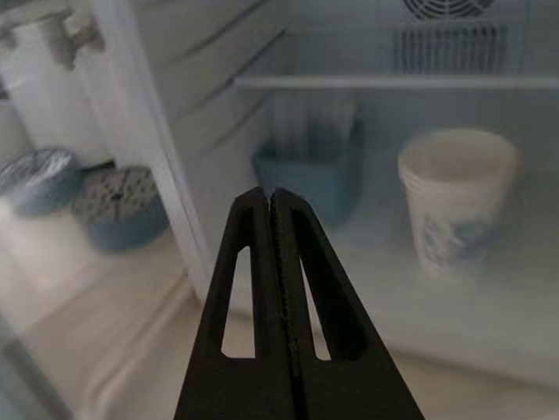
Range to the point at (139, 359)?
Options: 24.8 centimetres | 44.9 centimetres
44.9 centimetres
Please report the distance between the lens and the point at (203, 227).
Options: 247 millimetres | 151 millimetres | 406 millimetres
406 millimetres
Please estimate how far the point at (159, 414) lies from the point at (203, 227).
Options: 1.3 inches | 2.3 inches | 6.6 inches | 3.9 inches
6.6 inches
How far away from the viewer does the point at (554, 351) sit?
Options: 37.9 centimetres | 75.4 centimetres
37.9 centimetres
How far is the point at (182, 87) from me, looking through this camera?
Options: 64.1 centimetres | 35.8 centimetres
35.8 centimetres
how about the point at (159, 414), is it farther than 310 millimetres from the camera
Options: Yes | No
Yes
